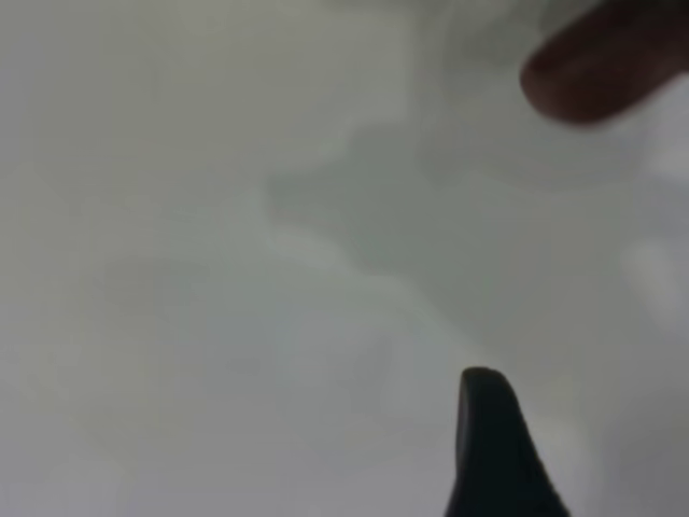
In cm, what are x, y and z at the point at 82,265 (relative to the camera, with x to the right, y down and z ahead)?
(-11.9, 0.0, 29.4)

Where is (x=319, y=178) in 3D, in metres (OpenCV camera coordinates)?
(-0.013, -0.035, 0.259)

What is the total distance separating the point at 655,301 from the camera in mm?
257

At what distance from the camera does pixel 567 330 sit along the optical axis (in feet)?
0.88

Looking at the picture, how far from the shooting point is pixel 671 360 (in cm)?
26.6

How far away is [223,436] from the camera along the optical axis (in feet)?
1.05

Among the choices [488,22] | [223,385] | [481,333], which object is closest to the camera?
[488,22]

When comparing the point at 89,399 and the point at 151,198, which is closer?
the point at 151,198

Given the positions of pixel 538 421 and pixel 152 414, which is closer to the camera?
pixel 538 421

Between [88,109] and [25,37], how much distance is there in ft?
0.11

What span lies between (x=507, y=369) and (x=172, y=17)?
0.630 feet

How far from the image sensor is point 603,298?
0.854 feet

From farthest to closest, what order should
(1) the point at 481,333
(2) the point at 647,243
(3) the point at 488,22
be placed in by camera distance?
(1) the point at 481,333, (2) the point at 647,243, (3) the point at 488,22

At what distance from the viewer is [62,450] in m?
0.34

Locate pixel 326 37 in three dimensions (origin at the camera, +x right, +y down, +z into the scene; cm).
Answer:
(-0.9, -8.3, 23.9)

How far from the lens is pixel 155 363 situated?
12.14 inches

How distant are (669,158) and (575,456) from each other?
134mm

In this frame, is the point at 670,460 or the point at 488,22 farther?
the point at 670,460

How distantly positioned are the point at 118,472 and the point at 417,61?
25.0cm

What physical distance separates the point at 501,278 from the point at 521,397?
57 mm

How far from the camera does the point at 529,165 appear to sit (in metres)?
0.24

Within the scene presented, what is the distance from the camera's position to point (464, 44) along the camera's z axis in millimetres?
232

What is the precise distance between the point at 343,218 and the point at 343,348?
6.1 cm
